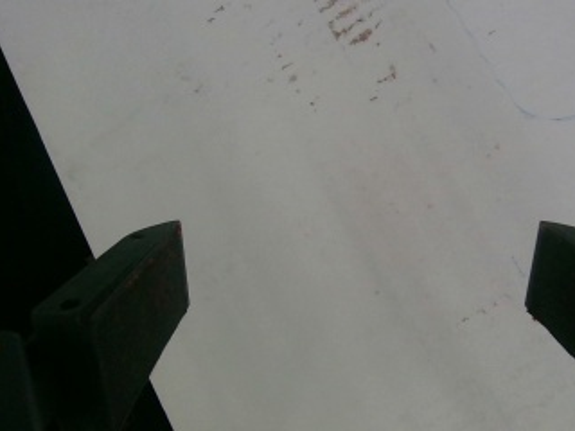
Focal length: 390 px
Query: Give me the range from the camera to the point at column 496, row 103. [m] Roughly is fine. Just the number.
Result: 0.24
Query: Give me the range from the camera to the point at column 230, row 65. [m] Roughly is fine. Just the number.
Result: 0.28
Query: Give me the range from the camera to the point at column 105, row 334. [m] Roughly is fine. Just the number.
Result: 0.06
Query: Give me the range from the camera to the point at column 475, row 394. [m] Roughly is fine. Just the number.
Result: 0.23
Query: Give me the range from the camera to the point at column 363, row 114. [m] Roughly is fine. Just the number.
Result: 0.26
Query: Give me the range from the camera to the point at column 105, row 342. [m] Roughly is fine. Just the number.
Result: 0.06
